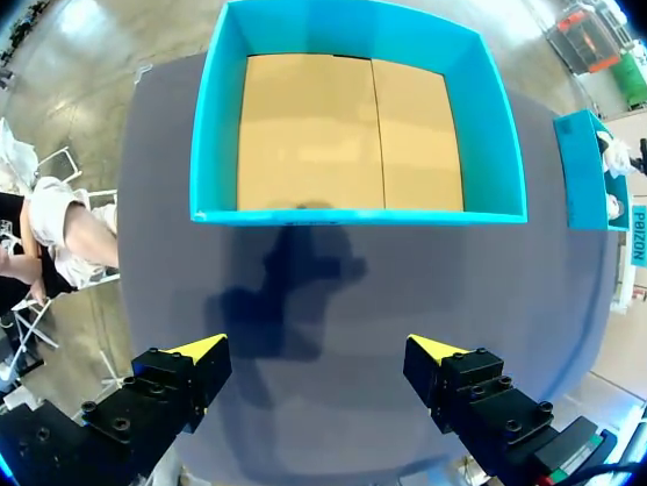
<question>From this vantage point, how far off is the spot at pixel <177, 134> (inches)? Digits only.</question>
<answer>12.6</answer>
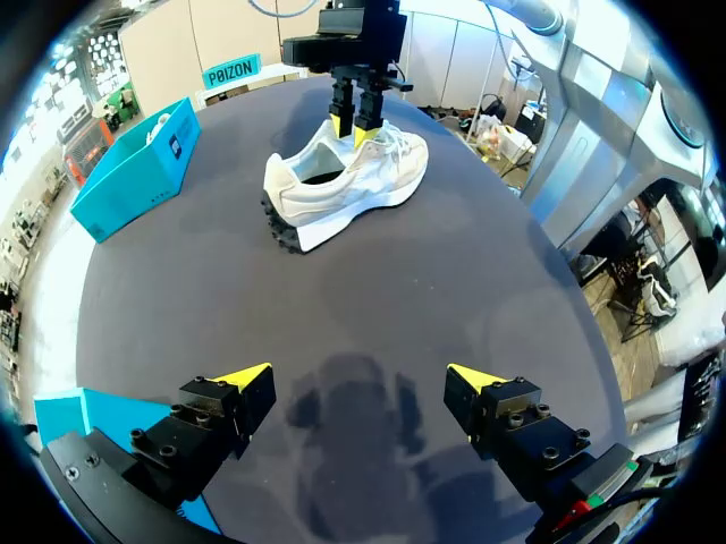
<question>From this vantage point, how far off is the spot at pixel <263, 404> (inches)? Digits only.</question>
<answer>3.4</answer>
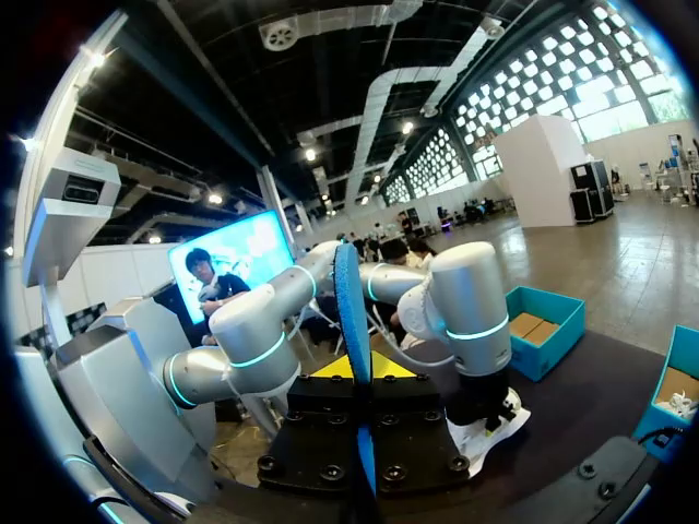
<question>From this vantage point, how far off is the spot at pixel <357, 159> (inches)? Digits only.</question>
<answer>294.4</answer>
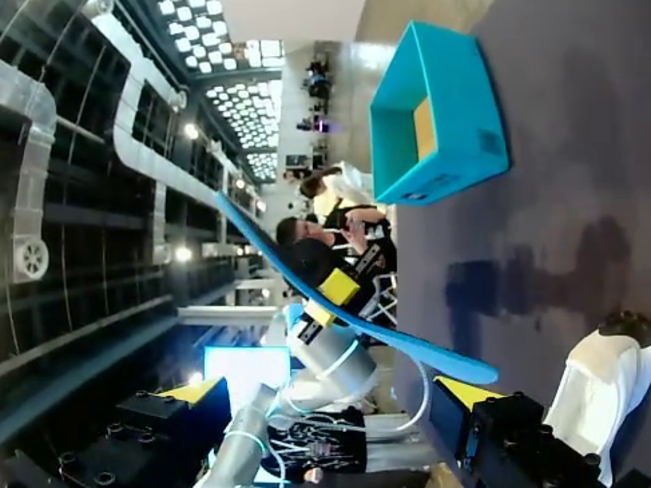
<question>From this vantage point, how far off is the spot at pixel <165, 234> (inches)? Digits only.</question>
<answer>255.2</answer>
